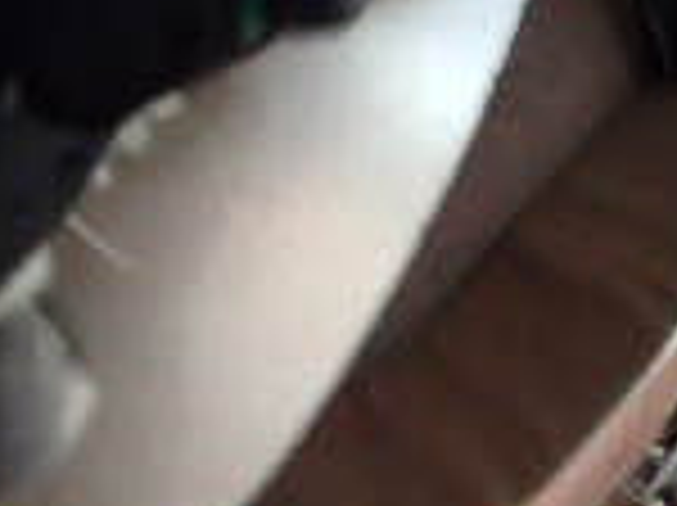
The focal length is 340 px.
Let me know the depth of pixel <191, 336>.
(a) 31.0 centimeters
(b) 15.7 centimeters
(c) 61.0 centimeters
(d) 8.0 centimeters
(d)
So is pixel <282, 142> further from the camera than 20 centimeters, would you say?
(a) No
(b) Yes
(a)
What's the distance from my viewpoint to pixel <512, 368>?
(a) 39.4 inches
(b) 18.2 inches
(b)
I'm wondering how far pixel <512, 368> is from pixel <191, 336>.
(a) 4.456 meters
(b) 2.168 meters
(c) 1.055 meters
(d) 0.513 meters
(d)
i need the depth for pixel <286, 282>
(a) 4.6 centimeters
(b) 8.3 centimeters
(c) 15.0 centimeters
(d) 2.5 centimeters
(b)
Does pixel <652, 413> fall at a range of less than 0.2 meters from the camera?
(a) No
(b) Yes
(a)
